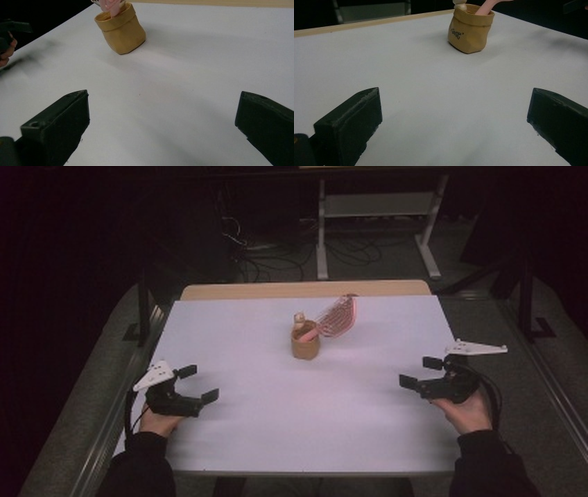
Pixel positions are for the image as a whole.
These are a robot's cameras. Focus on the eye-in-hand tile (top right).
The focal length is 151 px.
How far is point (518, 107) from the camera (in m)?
0.21
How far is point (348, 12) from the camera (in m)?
1.43
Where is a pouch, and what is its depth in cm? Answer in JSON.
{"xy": [470, 28], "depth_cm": 27.5}
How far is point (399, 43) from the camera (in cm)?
31.1
